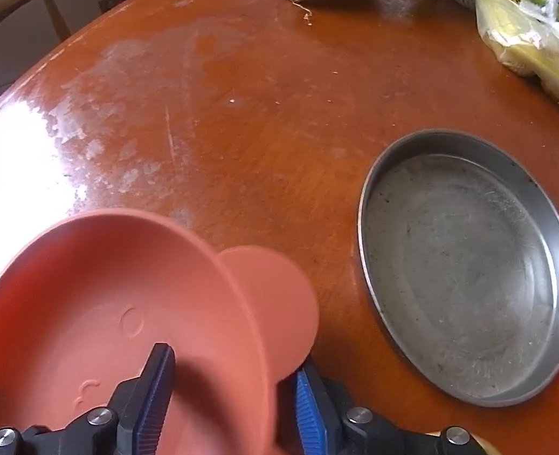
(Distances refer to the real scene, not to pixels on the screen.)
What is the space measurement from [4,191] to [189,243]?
0.499ft

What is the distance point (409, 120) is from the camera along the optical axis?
19.5 centimetres

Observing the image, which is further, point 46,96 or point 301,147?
point 46,96

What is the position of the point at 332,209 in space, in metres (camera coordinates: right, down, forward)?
(0.026, -0.009, 0.160)

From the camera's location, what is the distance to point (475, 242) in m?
0.15

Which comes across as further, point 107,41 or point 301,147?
point 107,41

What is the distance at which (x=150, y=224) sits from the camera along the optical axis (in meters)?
0.12

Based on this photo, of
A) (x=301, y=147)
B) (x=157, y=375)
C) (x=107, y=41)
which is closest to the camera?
(x=157, y=375)

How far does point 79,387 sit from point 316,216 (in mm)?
131

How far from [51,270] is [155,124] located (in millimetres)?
107

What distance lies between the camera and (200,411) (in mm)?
106

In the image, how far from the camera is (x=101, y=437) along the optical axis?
5.8 centimetres

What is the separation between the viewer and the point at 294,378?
101 millimetres

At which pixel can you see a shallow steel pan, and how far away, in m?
(466, 270), 0.148 m

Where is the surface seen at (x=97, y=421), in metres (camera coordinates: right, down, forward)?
(-0.044, 0.047, 0.062)

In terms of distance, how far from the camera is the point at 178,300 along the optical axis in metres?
0.12

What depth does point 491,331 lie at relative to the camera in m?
0.13

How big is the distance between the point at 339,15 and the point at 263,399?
0.31m
